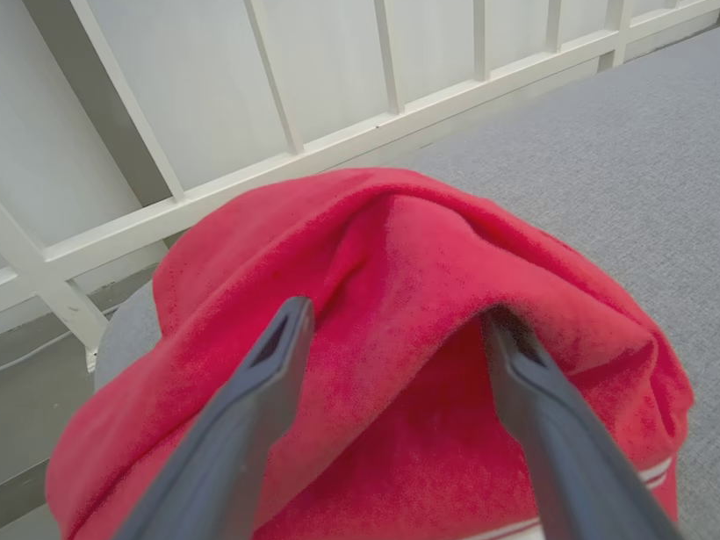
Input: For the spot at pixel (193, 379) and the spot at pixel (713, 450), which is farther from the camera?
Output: the spot at pixel (713, 450)
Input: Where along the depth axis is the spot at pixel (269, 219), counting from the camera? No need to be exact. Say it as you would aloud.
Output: fifteen centimetres
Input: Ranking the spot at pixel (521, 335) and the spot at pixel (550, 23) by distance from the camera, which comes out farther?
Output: the spot at pixel (550, 23)
